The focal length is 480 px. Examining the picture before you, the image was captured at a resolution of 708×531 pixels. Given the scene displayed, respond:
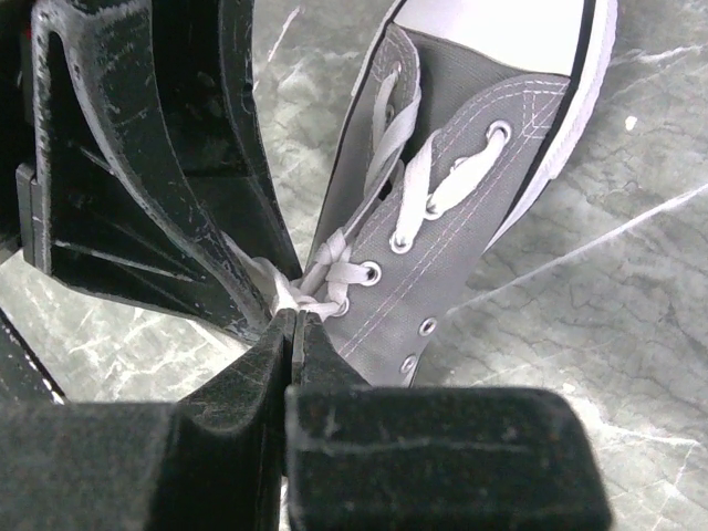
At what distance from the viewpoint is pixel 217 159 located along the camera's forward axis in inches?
5.91

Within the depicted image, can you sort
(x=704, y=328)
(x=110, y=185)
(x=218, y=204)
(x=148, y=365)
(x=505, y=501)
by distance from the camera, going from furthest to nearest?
(x=148, y=365)
(x=704, y=328)
(x=218, y=204)
(x=110, y=185)
(x=505, y=501)

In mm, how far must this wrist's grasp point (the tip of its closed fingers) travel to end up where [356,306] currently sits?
31

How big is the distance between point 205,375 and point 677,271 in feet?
0.797

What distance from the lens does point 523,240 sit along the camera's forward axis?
208mm

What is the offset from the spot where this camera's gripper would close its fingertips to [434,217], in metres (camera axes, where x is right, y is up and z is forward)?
(0.045, 0.035, 0.022)

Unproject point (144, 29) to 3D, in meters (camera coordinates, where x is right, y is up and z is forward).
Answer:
(-0.044, 0.050, 0.097)

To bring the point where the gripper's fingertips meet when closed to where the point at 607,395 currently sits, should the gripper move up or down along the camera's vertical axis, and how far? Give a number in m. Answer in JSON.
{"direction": "down", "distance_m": 0.035}

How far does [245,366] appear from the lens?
98mm

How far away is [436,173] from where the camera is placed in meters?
0.167

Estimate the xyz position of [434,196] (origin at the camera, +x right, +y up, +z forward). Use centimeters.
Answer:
(2.7, 2.4, 16.8)

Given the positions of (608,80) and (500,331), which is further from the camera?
(500,331)

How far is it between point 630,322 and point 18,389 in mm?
429

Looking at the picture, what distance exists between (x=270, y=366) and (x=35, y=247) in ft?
0.310

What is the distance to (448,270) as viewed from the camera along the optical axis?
178mm

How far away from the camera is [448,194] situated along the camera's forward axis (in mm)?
167

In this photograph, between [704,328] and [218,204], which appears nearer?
[218,204]

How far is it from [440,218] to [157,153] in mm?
97

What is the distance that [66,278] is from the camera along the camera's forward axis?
0.150 m

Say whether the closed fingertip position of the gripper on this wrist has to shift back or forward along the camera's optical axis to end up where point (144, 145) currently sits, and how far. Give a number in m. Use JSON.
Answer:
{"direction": "back", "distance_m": 0.039}

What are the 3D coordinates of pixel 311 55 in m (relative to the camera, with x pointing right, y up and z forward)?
(-0.022, 0.106, 0.241)

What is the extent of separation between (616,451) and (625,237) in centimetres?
8.7

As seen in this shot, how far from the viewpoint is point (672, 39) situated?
7.17 inches

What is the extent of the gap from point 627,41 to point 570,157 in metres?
0.046

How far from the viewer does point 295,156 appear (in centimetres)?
24.9

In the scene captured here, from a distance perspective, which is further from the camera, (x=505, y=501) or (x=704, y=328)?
(x=704, y=328)

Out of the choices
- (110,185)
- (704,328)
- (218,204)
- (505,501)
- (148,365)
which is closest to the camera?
(505,501)
